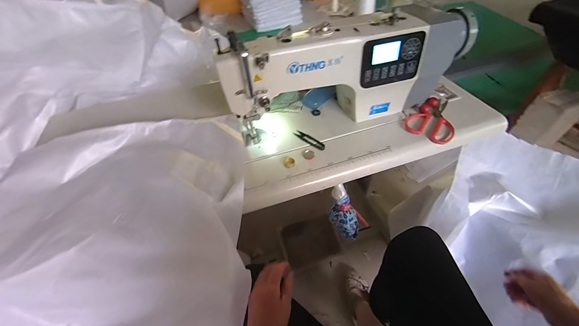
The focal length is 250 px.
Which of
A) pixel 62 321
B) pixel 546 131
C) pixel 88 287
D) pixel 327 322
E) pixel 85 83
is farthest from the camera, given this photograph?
pixel 546 131

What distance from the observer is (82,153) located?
0.61 metres

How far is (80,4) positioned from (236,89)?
20.44 inches

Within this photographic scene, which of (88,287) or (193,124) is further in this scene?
(193,124)

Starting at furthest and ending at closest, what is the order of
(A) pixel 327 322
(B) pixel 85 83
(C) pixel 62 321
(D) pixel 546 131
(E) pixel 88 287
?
(D) pixel 546 131 → (A) pixel 327 322 → (B) pixel 85 83 → (C) pixel 62 321 → (E) pixel 88 287

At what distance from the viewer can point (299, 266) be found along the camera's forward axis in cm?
117.5

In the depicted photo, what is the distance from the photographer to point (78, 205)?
0.52 metres

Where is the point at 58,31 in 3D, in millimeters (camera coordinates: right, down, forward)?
(-617, -350, 662)

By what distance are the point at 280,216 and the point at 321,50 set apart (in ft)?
2.83

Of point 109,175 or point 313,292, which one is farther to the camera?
point 313,292

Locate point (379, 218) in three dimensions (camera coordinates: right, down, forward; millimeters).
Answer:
(461, 284, 1273)

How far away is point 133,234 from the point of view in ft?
1.61

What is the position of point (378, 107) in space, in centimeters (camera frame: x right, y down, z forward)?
(23.9, -15.0, 66.5)

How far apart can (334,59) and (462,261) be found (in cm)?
75.4

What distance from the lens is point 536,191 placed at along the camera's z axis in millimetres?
746

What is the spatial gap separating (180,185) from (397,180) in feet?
4.38

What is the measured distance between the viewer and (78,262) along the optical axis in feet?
1.49

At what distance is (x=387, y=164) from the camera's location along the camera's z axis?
0.60 m

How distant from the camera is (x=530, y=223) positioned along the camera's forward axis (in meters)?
0.67

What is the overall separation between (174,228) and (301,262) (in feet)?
2.70

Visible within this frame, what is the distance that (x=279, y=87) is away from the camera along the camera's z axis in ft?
1.76

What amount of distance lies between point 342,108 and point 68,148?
0.71m

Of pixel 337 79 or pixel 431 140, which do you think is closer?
pixel 337 79
